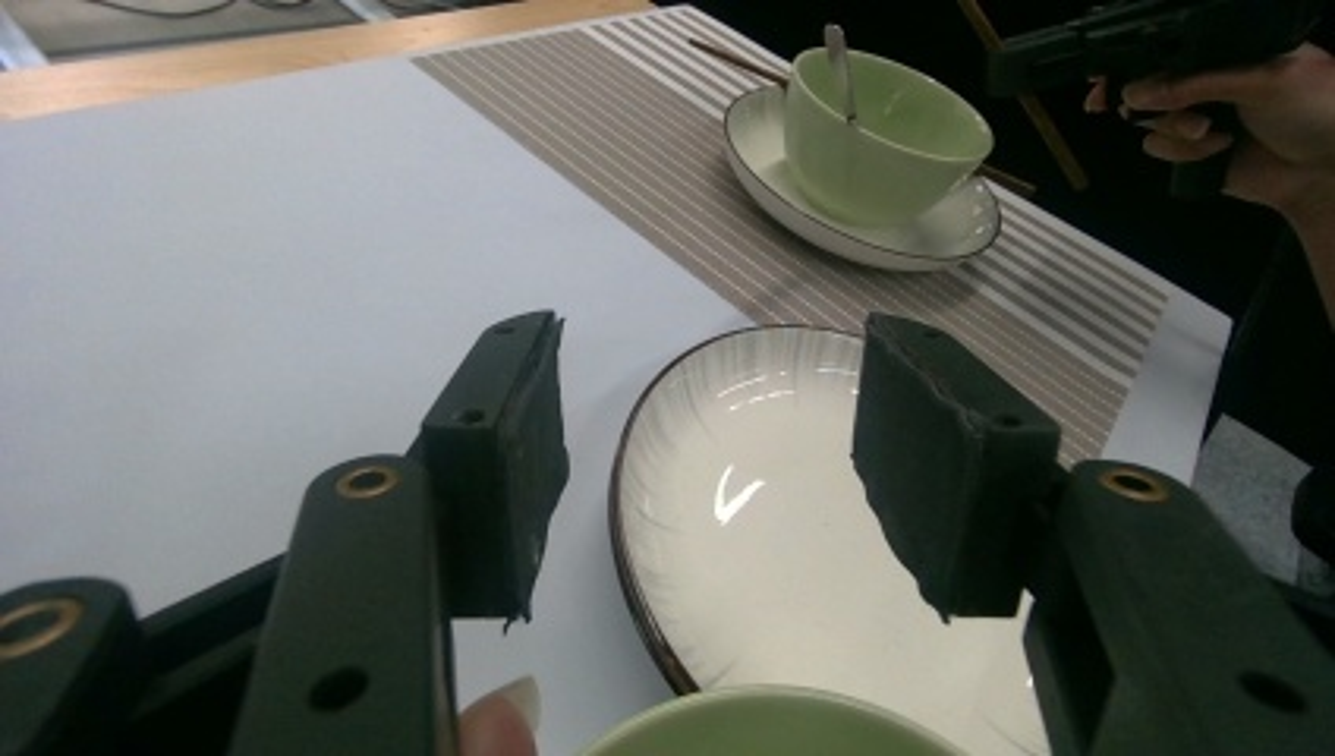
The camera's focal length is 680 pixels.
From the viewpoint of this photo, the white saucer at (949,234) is 413mm away.
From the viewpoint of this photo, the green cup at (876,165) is 360mm away.
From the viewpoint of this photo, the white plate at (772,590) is 229mm away.
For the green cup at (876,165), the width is 103mm.
